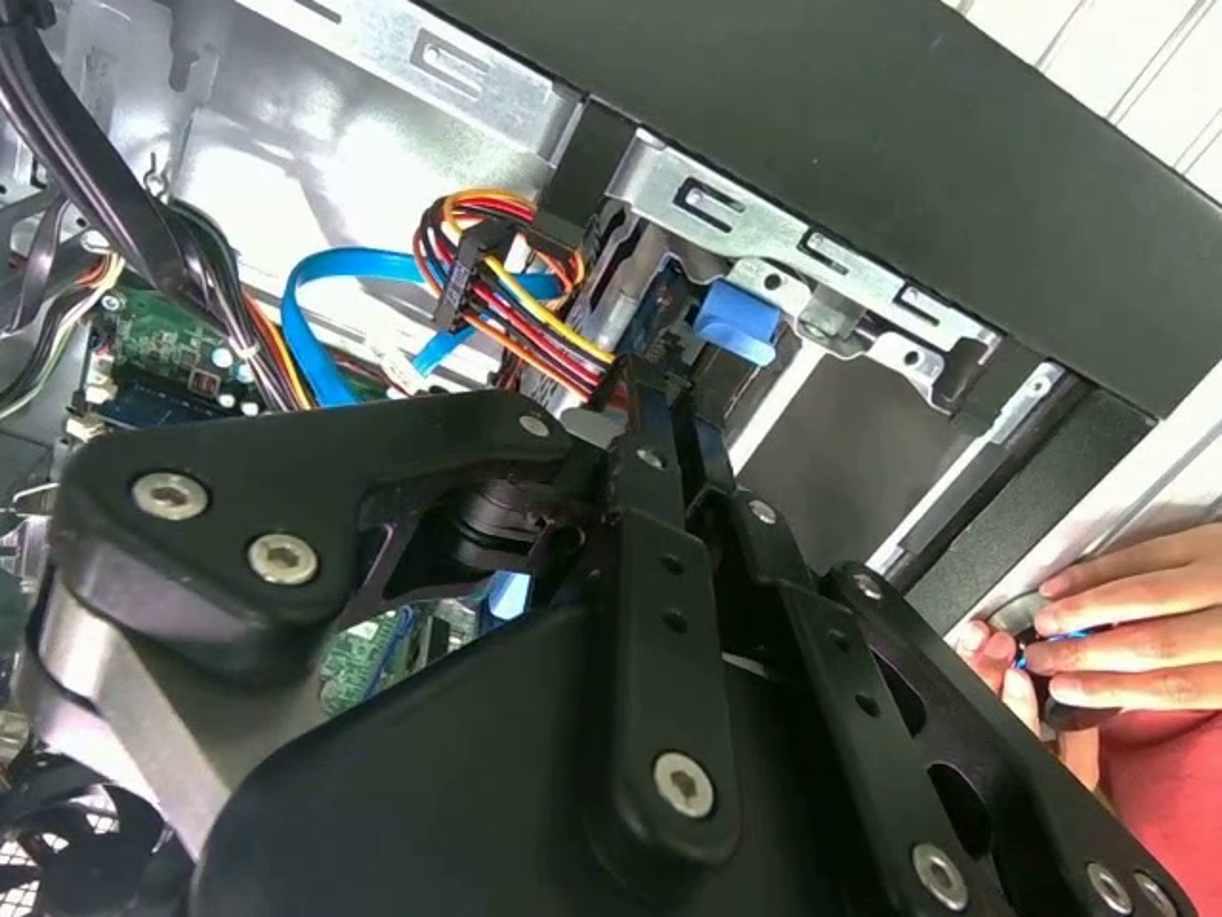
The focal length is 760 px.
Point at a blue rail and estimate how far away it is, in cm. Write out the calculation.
Pixel: (736, 316)
Endpoints: (701, 304), (776, 341)
Size in the image = √((776 - 701)² + (341 - 304)²) = 84 px
Actual size ≈ 1.7 cm
Depth = focal length × actual size / size in the image = 760 × 1.7 / 84 = 15.4 cm
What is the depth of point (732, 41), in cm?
11.3
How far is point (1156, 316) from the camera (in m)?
0.140
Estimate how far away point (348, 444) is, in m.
0.087
